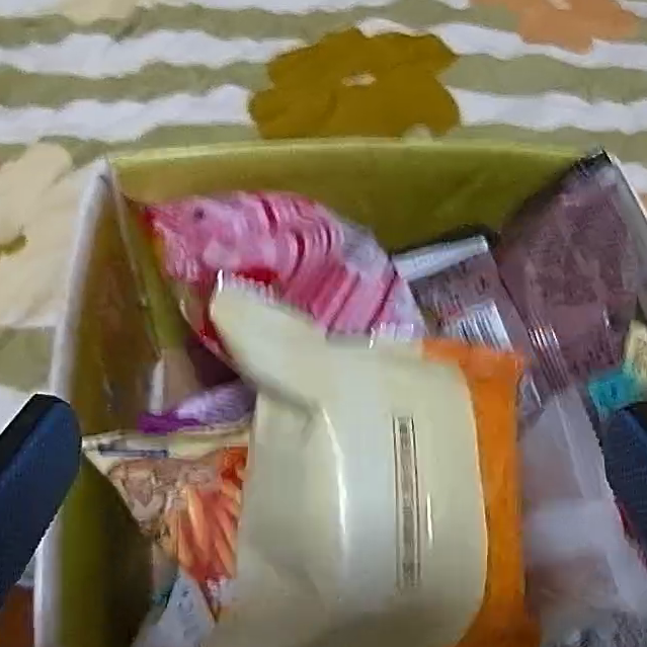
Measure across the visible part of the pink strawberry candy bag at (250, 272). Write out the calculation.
True span ≈ 8.9 cm
Edges: (169, 281), (389, 258)
Apparent span = √((389 − 169)² + (281 − 258)²) = 221 px
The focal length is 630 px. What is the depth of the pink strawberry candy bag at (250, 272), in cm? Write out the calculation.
Distance from the camera = focal length × true span / apparent span = 630 × 8.9 / 221 = 25.4 cm
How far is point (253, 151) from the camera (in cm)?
28.2
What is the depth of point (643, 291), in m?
0.28
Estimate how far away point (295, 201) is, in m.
0.25
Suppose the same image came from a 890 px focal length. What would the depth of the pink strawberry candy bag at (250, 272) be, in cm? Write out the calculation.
Distance from the camera = focal length × true span / apparent span = 890 × 8.9 / 221 = 35.8 cm
